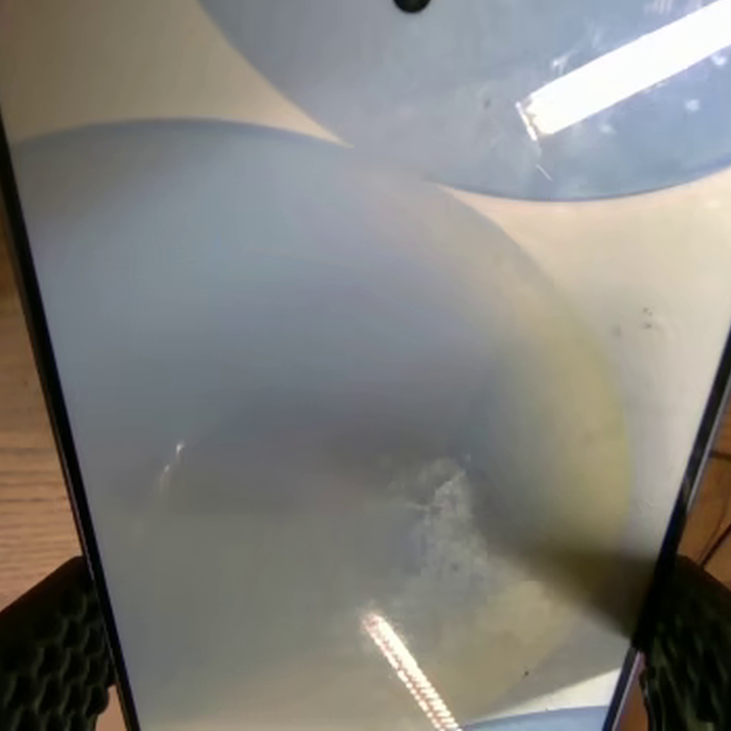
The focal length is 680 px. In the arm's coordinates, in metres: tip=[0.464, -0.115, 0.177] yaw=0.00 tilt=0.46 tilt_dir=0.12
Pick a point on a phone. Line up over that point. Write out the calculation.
Phone: pixel (398, 200)
Going straight down, the gripper lands at: (349, 596)
Gap right in the image ≈ -0.001 m
Gap up in the image ≈ 0.057 m
Image right, in the arm's axes = (cos(yaw), sin(yaw)) = (cos(0.00), sin(0.00)) = (1.000, 0.000)
Image up, in the arm's axes = (-sin(yaw), cos(yaw)) = (0.000, 1.000)
Move = gap right × image right + gap up × image up = -0.001 × (1.000, 0.000) + 0.057 × (0.000, 1.000) = (-0.001, 0.057) m
New position = tip + move = (0.464, -0.115) + (-0.001, 0.057) = (0.463, -0.058) m
Length of the move = √((-0.001)² + 0.057²) = 0.057 m
Lined up before the move (within 0.02 m)? 0.057 ≥ 0.02, so no
